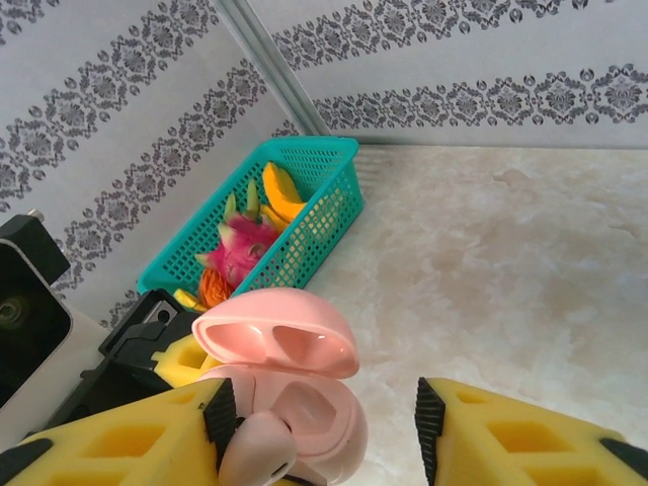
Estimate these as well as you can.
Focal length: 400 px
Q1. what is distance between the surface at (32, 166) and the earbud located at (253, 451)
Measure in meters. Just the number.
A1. 0.606

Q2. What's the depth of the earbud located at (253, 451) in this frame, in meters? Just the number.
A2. 0.084

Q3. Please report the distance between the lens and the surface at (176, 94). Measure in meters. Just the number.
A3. 0.632

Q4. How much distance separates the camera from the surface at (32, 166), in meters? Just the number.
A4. 0.532

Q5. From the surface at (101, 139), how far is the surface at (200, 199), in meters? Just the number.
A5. 0.178

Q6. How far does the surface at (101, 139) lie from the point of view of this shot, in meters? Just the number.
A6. 0.578

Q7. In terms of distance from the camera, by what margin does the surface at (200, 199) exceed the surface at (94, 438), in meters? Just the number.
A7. 0.631

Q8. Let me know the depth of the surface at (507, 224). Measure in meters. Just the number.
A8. 0.468

